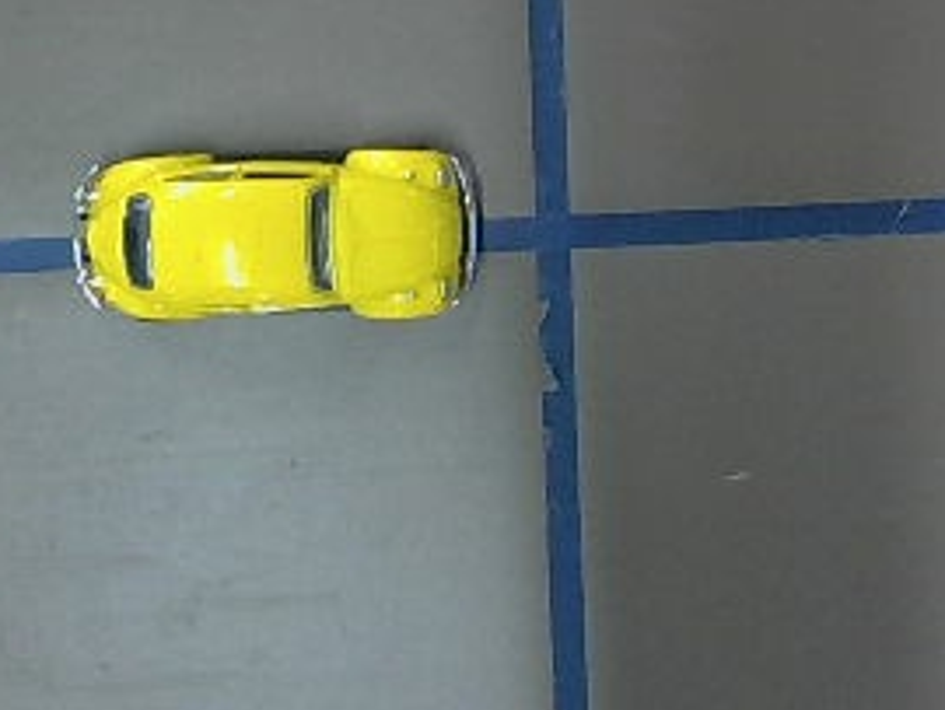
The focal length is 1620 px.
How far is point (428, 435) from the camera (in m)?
0.48
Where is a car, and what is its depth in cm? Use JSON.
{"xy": [369, 232], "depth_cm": 44.1}
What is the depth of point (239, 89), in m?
0.47
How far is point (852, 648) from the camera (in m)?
0.48
